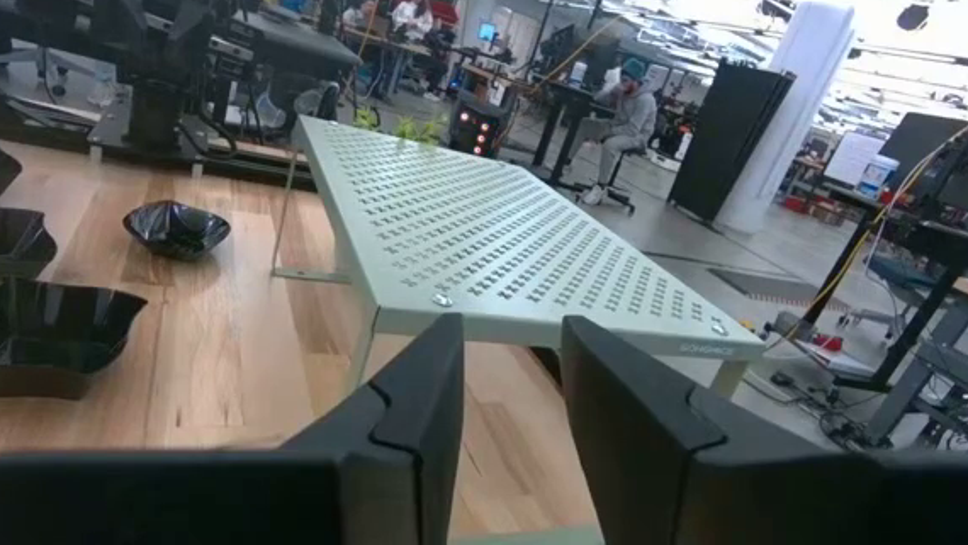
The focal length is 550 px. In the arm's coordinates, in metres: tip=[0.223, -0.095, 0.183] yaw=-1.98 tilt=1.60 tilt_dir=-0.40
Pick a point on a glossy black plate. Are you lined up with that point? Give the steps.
Glossy black plate: pixel (31, 335)
Spot straight below the gripper: below the picture
Error right in the picture ≈ -0.228 m
Error up in the picture ≈ 0.205 m
Picture right, in the arm's axes = (cos(yaw), sin(yaw)) = (cos(-1.98), sin(-1.98)) = (-0.398, -0.917)
Picture up, in the arm's axes = (-sin(yaw), cos(yaw)) = (0.917, -0.398)
Move = error right × picture right + error up × picture up = -0.228 × (-0.398, -0.917) + 0.205 × (0.917, -0.398) = (0.279, 0.127) m
Goal = tip + move = (0.223, -0.095) + (0.279, 0.127) = (0.502, 0.032) m
Length of the move = √(0.279² + 0.127²) = 0.307 m
Lined up (within 0.02 m)? 0.307 ≥ 0.02, so no
